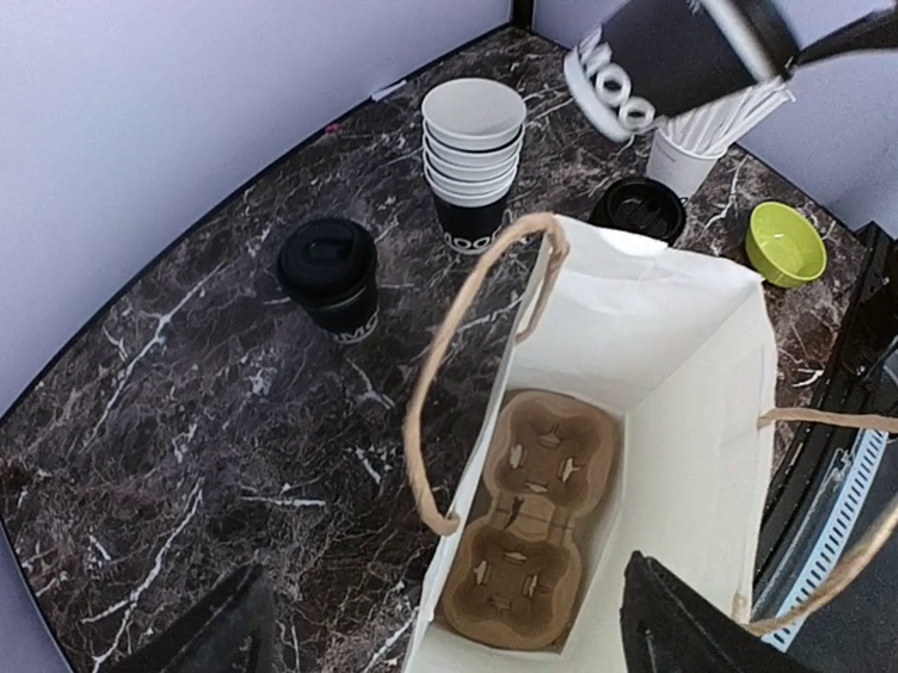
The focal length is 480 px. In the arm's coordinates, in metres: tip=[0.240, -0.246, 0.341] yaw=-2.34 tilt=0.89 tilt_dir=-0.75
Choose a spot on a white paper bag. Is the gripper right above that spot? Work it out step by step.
White paper bag: pixel (653, 332)
Going straight down, the gripper lands at: (456, 573)
Offset right in the picture ≈ 0.120 m
Offset up in the picture ≈ 0.129 m
Picture right, in the arm's axes = (cos(yaw), sin(yaw)) = (cos(-2.34), sin(-2.34)) = (-0.696, -0.718)
Picture up, in the arm's axes = (-sin(yaw), cos(yaw)) = (0.718, -0.696)
Move = offset right × picture right + offset up × picture up = 0.120 × (-0.696, -0.718) + 0.129 × (0.718, -0.696) = (0.009, -0.176) m
New position = tip + move = (0.240, -0.246) + (0.009, -0.176) = (0.249, -0.422) m
Length of the move = √(0.009² + (-0.176)²) = 0.176 m
Lined up (within 0.02 m)? 0.176 ≥ 0.02, so no
